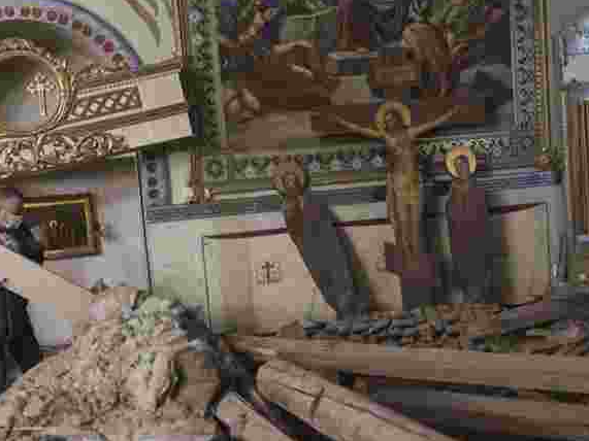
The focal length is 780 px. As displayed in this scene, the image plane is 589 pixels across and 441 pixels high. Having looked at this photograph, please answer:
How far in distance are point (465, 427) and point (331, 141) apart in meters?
3.65

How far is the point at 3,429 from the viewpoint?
4.26 metres

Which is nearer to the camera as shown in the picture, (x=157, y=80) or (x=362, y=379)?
(x=362, y=379)

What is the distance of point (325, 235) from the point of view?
7274 millimetres

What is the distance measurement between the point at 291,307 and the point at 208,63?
243 centimetres

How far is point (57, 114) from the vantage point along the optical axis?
6552 mm

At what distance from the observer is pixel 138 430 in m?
4.04

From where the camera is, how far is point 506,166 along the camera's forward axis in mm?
7659

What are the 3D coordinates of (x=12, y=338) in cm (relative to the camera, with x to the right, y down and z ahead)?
(-226, 95, 617)

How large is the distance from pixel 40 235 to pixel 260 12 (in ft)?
9.51

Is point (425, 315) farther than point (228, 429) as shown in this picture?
Yes

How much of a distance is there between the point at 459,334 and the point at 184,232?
2.67 metres

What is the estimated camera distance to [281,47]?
732 centimetres

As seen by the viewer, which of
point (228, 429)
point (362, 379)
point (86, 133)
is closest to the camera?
point (228, 429)

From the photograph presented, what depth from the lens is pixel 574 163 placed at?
24.7 feet

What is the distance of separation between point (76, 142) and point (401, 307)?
3.38m

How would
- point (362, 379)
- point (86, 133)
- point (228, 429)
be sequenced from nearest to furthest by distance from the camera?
point (228, 429), point (362, 379), point (86, 133)

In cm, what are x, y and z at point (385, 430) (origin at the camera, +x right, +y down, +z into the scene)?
(40, 92, 341)

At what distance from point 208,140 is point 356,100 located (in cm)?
148

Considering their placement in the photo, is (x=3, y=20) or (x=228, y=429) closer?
(x=228, y=429)

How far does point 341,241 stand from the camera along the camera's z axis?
24.5ft

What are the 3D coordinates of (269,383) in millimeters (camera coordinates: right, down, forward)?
(-144, 941, 4464)

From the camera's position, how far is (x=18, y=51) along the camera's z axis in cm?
641
